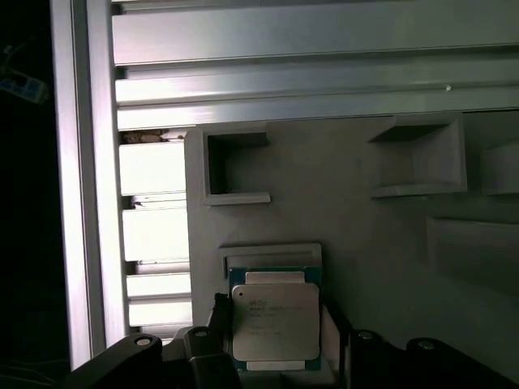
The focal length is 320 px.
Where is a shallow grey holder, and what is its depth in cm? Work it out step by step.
Pixel: (420, 150)
Edges: (379, 157), (464, 152)
Size in the image = sqrt((464 - 379)**2 + (157 - 152)**2) = 85 px
Real size ~ 4.6 cm
Distance = focal length * real size / size in the image = 320 * 4.6 / 85 = 17.3 cm
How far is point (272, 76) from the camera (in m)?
0.194
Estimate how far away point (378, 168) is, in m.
0.187
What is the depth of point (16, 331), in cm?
101.6
